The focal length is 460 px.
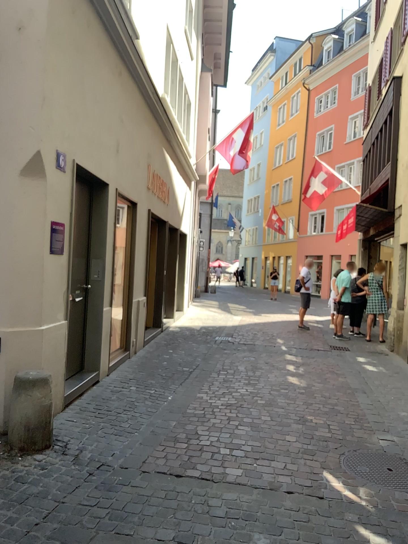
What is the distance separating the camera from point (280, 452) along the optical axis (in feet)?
11.8

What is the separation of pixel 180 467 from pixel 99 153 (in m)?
3.29

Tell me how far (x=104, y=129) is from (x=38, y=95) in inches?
55.5

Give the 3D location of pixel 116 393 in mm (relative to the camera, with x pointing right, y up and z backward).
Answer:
(-947, -1321, -4906)

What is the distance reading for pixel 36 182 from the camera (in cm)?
370

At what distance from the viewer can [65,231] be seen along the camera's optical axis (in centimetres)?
413

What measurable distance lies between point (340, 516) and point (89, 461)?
1.71 metres

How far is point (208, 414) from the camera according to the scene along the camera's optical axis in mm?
4402

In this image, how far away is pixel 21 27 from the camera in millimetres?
3566

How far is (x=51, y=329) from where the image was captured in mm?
3930

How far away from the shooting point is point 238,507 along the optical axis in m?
2.73

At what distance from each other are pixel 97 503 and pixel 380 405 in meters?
3.44

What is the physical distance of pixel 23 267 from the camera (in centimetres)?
366

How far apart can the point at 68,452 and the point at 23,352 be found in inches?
34.3

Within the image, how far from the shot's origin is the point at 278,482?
10.1ft

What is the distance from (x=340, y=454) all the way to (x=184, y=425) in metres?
1.33

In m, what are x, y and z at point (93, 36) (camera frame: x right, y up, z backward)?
(-1.13, 2.37, -4.61)

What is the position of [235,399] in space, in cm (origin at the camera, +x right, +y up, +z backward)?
(34, -140, -494)
